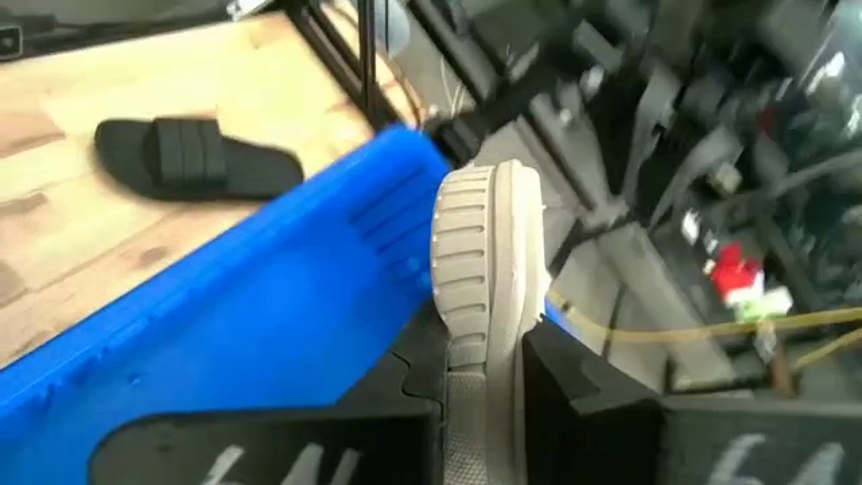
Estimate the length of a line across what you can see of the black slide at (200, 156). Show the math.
True size ≈ 9.7 cm
Edges: (200, 119), (200, 200)
Size in pixels = 200 - 119 = 81 px
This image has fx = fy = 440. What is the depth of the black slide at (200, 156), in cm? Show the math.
Distance = focal length * true size / size in pixels = 440 * 9.7 / 81 = 52.7 cm
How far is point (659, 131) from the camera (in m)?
0.285
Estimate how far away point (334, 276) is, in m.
0.639
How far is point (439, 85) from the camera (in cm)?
101.6
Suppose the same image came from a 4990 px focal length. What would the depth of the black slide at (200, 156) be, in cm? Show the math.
Distance = focal length * true size / size in pixels = 4990 * 9.7 / 81 = 597.6 cm
